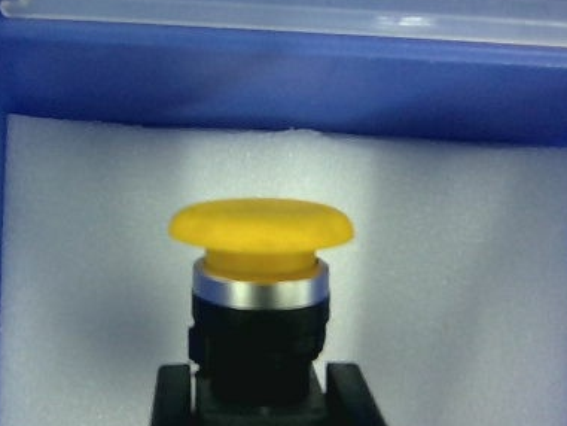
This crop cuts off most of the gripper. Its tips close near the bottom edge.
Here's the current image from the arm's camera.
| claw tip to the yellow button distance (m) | 0.043 |
